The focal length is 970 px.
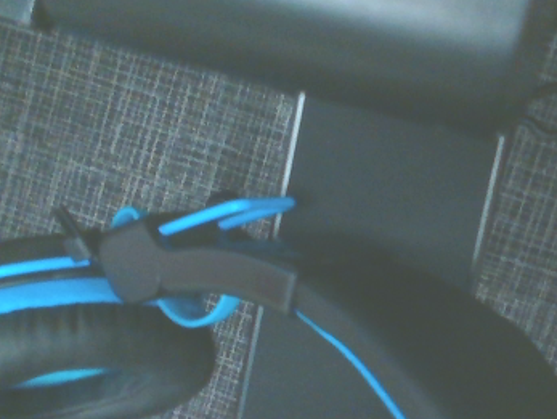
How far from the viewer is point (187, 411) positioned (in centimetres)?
85.6

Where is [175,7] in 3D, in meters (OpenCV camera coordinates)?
(-0.007, -0.014, 0.069)

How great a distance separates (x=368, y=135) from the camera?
0.17m

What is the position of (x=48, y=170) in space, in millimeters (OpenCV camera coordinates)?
(-200, -33, 881)

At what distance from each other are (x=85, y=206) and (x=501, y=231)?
363 millimetres

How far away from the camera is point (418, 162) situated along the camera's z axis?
169mm

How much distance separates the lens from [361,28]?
6.5 cm

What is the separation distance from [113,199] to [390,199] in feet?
2.36

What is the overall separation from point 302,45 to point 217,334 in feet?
2.59

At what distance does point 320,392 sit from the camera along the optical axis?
174mm

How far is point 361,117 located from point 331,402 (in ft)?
0.17

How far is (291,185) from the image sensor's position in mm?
174

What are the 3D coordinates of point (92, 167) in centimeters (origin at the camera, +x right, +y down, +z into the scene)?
(-16.2, -3.6, 87.3)

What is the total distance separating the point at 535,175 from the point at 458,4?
753 millimetres

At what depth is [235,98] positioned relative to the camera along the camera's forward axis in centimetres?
84.2

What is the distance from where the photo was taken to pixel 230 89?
0.84 meters

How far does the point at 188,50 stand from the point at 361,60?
14mm

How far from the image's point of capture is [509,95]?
0.07 meters
